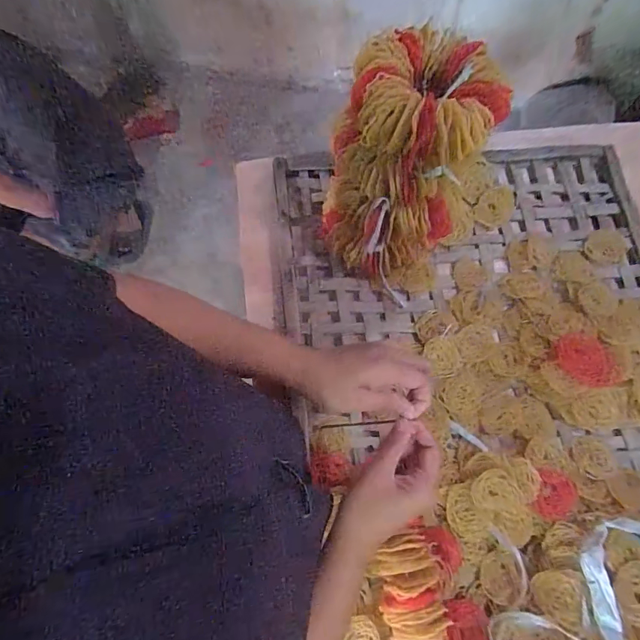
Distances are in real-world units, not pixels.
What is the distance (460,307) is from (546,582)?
37.9 centimetres

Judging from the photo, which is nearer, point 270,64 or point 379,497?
point 379,497

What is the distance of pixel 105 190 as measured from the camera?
126.9 cm

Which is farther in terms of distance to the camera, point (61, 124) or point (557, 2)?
point (557, 2)

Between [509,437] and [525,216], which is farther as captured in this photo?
[525,216]

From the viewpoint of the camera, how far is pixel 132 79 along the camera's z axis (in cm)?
177.6

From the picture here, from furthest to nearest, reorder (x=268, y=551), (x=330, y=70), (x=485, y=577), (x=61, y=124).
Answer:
(x=330, y=70) → (x=61, y=124) → (x=485, y=577) → (x=268, y=551)

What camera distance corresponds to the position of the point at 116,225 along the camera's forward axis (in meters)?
1.342

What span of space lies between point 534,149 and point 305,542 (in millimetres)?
724

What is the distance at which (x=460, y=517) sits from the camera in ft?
1.695

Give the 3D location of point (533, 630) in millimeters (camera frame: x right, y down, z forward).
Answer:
(253, 369, 469)

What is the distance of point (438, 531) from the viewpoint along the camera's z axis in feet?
1.682

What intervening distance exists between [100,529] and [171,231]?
1.287 m

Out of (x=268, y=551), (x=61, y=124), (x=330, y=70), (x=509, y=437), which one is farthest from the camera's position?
(x=330, y=70)

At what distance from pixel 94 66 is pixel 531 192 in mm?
1755

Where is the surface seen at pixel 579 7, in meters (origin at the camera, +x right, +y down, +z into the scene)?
(0.737, -0.876, 1.237)

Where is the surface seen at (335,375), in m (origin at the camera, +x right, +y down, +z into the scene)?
(0.015, 0.052, 0.388)

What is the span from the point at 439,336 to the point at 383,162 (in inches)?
10.08

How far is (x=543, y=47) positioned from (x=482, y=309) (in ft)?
3.830

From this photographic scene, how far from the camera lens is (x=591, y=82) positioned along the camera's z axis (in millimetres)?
1410

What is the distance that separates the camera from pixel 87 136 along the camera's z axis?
1168 millimetres

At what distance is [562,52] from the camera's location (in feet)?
4.438

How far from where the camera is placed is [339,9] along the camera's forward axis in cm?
143.0
